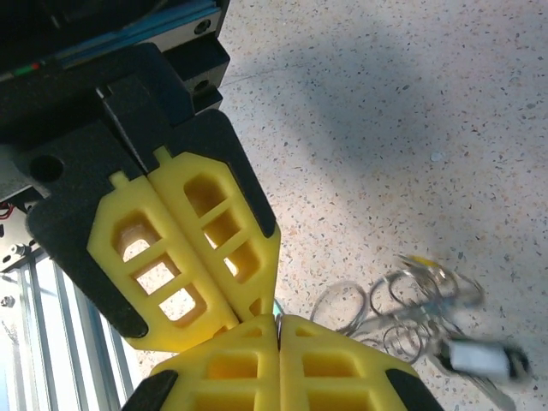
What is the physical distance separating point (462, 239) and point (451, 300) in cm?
4.1

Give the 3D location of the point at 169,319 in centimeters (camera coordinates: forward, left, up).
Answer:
(8.6, 2.7, -2.8)

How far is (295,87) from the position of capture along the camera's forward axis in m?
0.298

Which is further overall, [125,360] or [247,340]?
[125,360]

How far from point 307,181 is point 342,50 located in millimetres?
125

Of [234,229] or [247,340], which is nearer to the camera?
[247,340]

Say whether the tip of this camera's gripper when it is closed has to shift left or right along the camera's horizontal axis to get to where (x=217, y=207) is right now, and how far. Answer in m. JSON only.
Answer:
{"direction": "left", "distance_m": 0.017}

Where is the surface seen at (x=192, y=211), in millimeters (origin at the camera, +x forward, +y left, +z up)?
(87, 21, -1)

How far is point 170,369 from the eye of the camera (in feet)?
0.210

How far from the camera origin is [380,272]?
23.2 centimetres

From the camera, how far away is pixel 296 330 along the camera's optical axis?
8.1 centimetres

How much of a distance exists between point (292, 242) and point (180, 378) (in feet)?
0.654

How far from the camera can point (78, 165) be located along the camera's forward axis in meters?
0.075

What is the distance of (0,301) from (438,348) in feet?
1.292

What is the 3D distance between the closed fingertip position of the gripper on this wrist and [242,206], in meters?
0.037

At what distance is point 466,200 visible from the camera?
0.228 metres

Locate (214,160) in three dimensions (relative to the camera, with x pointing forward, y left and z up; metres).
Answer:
(0.089, 0.016, 0.013)

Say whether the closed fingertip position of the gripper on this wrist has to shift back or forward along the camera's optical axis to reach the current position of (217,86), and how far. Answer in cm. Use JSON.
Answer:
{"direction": "forward", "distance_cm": 3.7}

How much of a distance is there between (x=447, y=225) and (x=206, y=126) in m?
0.197

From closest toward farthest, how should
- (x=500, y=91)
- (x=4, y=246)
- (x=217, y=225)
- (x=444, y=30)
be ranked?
(x=217, y=225)
(x=500, y=91)
(x=444, y=30)
(x=4, y=246)

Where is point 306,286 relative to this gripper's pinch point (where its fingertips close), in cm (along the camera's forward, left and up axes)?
(15.2, -2.1, -2.2)

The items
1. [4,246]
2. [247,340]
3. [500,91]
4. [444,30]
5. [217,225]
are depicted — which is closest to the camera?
[247,340]

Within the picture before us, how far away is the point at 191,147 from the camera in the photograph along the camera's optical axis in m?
0.086

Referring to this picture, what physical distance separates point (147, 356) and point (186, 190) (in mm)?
232

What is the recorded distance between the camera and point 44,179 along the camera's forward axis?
7.5 centimetres

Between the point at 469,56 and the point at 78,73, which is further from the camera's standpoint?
the point at 469,56

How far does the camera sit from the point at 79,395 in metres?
0.279
